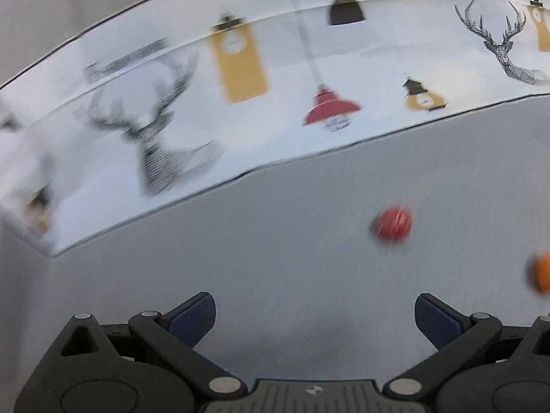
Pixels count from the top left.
Q: In this image, is the red round fruit narrower than 3 inches? True or false?
A: True.
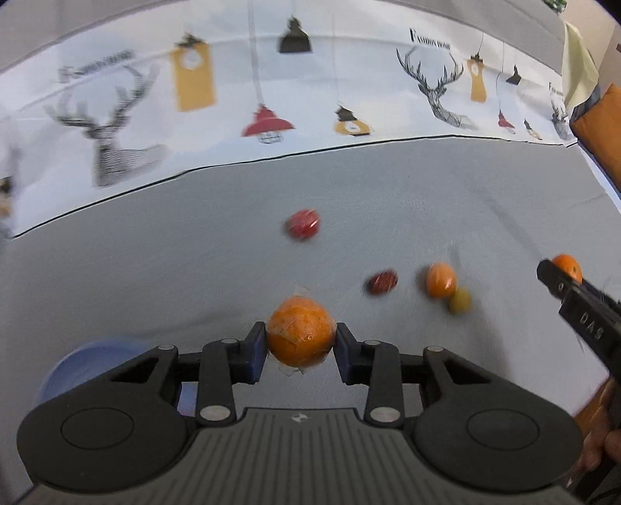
Q: In this image, is the red fruit at (x=302, y=225) narrower than 3 inches? True or false?
A: True.
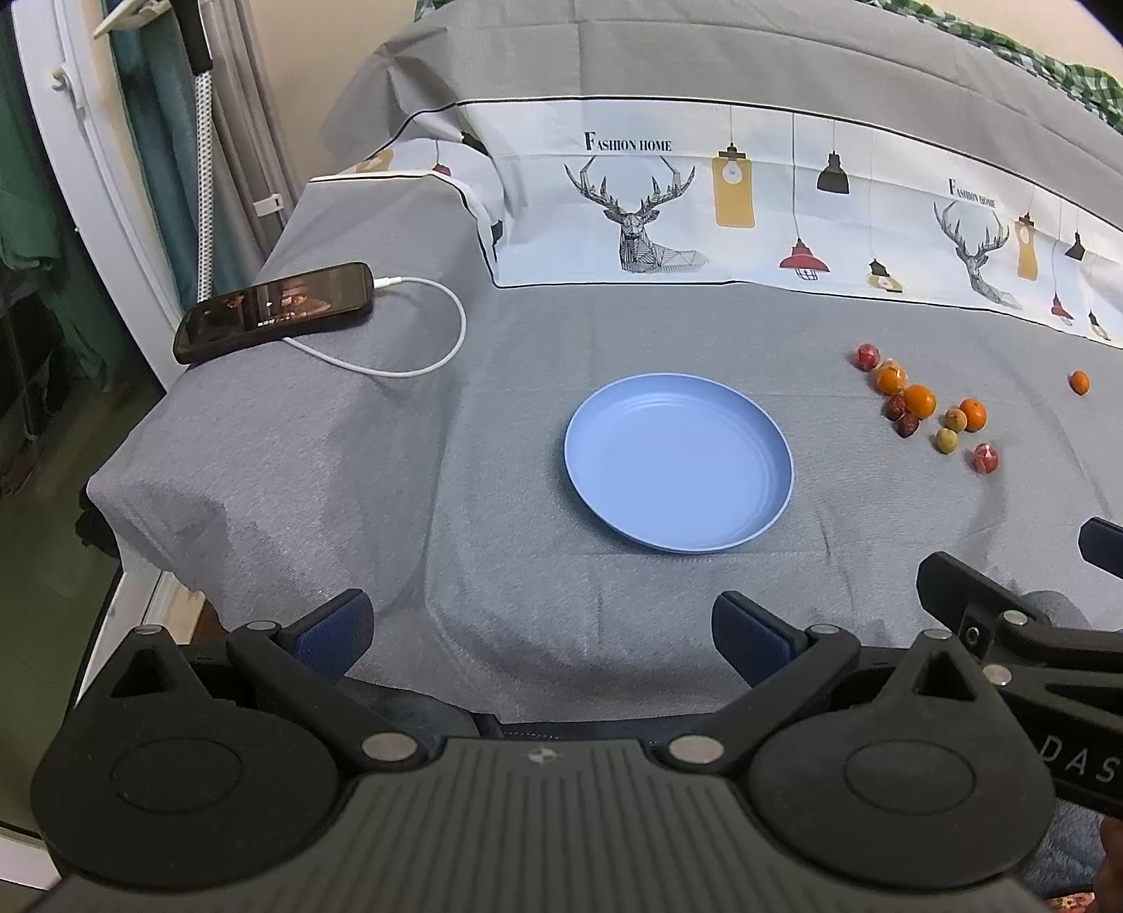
Q: In this image, is the blue plate narrower than 14 inches? True or false?
A: True.
